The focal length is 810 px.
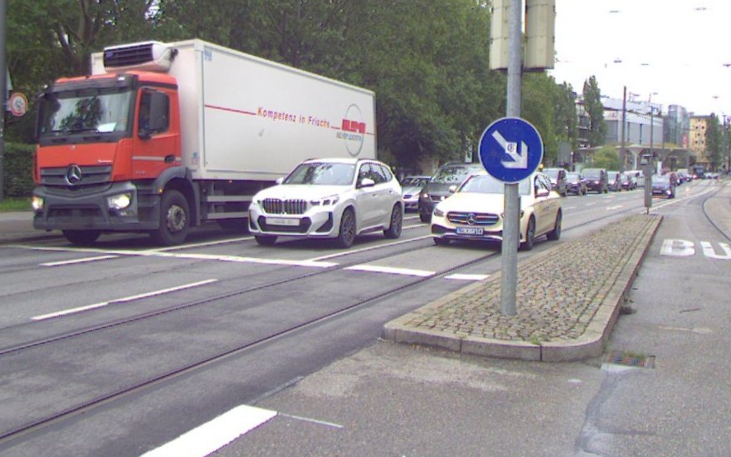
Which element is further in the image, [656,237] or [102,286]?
[656,237]

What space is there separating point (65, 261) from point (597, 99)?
689cm

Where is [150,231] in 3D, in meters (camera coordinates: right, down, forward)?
(-4.13, 0.05, 15.33)

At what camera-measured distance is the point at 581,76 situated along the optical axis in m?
7.36

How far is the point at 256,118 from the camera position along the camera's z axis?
17.4 m

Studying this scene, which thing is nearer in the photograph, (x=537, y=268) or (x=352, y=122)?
(x=537, y=268)

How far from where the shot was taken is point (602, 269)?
1083 cm

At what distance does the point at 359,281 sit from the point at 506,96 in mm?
62590

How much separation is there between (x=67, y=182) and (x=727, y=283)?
412 inches

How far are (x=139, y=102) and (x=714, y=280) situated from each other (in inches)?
372

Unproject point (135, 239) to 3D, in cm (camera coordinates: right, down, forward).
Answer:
(-391, 18, 1351)

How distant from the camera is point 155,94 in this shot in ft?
45.6

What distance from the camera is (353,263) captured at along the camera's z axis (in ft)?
36.8

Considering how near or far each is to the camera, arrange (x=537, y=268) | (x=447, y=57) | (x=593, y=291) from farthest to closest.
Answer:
(x=447, y=57) → (x=537, y=268) → (x=593, y=291)

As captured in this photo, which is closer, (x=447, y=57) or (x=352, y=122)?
(x=352, y=122)

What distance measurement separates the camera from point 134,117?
45.3ft

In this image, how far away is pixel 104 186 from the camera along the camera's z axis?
13.7 metres

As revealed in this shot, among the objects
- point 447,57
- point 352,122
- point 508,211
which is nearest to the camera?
point 508,211

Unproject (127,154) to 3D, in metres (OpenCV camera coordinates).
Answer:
(-4.11, -1.22, 13.67)

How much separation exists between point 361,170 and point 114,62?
5331mm

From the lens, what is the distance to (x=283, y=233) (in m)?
14.8

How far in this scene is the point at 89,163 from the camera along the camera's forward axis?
1385 cm

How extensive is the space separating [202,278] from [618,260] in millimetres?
6000
